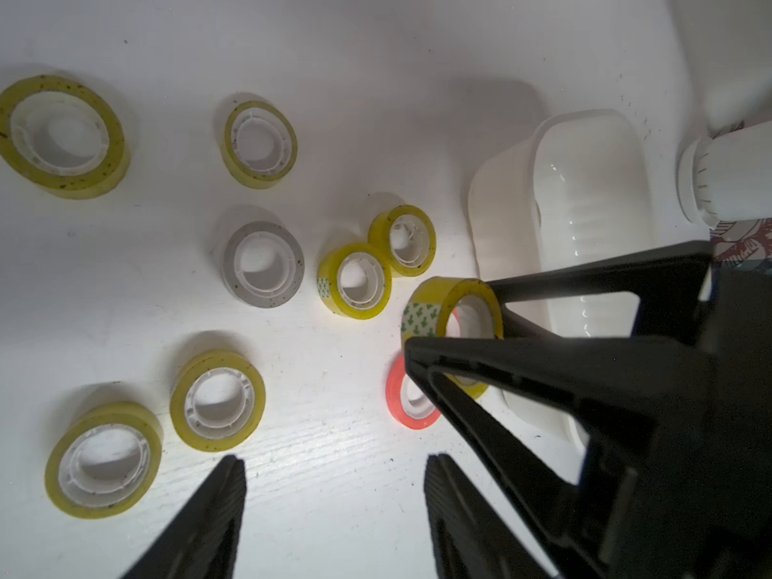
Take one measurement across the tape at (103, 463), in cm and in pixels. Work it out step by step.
Real span ≈ 4.4 cm
Edge pixels: (68, 430), (144, 493)
Apparent span = sqrt((144 - 68)^2 + (493 - 430)^2) = 99 px
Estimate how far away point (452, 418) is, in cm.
11.1
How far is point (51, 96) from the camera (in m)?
0.15
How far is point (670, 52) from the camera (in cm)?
45.1
